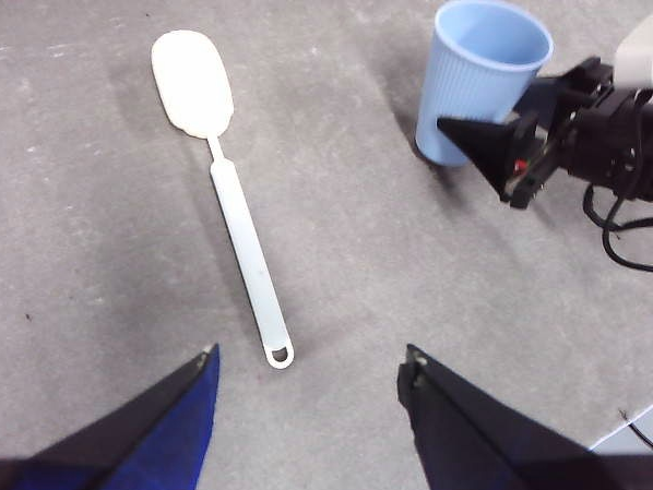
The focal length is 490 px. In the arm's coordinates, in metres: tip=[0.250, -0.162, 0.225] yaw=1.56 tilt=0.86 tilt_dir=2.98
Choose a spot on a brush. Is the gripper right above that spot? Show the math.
Brush: at (245, 235)
Spot straight below the gripper: (256, 461)
Gap right in the picture ≈ -0.017 m
Gap up in the picture ≈ 0.154 m
Picture right, in the arm's axes = (cos(yaw), sin(yaw)) = (cos(1.56), sin(1.56)) = (0.011, 1.000)
Picture up, in the arm's axes = (-sin(yaw), cos(yaw)) = (-1.000, 0.011)
Move = gap right * picture right + gap up * picture up = -0.017 * (0.011, 1.000) + 0.154 * (-1.000, 0.011) = (-0.154, -0.015) m
Goal = tip + move = (0.250, -0.162) + (-0.154, -0.015) = (0.096, -0.177) m
Length of the move = sqrt((-0.154)^2 + (-0.015)^2) = 0.155 m
Lined up (within 0.02 m)? 0.155 >= 0.02, so no
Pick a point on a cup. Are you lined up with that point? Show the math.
Cup: at (478, 75)
Spot straight below the gripper: (256, 461)
Gap right in the picture ≈ 0.134 m
Gap up in the picture ≈ 0.237 m
Picture right, in the arm's axes = (cos(yaw), sin(yaw)) = (cos(1.56), sin(1.56)) = (0.011, 1.000)
Picture up, in the arm's axes = (-sin(yaw), cos(yaw)) = (-1.000, 0.011)
Move = gap right * picture right + gap up * picture up = 0.134 * (0.011, 1.000) + 0.237 * (-1.000, 0.011) = (-0.236, 0.137) m
Goal = tip + move = (0.250, -0.162) + (-0.236, 0.137) = (0.014, -0.025) m
Length of the move = sqrt((-0.236)^2 + 0.137^2) = 0.273 m
Lined up (within 0.02 m)? 0.273 >= 0.02, so no
